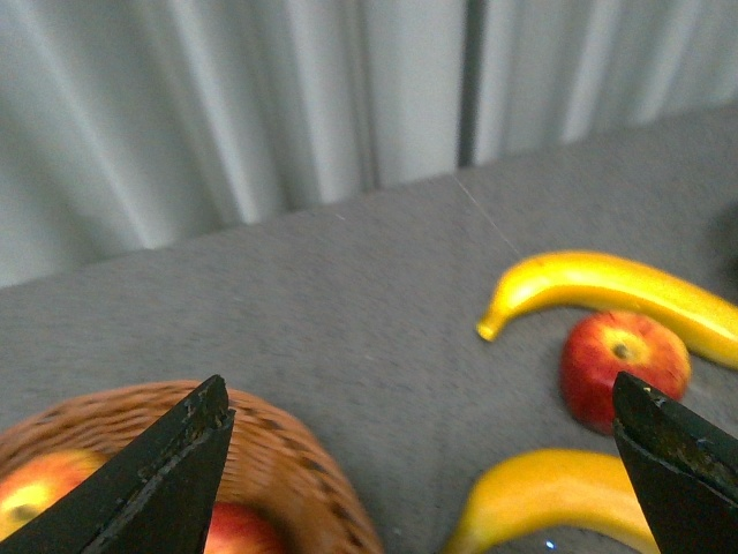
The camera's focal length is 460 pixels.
need to line up on the red-yellow apple at 50,476, how much each way
(Unit: m) Digits only. Count right and down as positive.

-0.151, 0.107

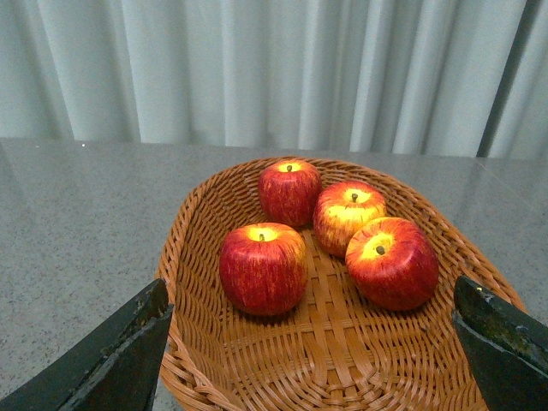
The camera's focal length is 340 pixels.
need to line up on the woven wicker basket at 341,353, how much each way
(Unit: m) Digits only. Use signs: + is right and down.

0.040, 0.143

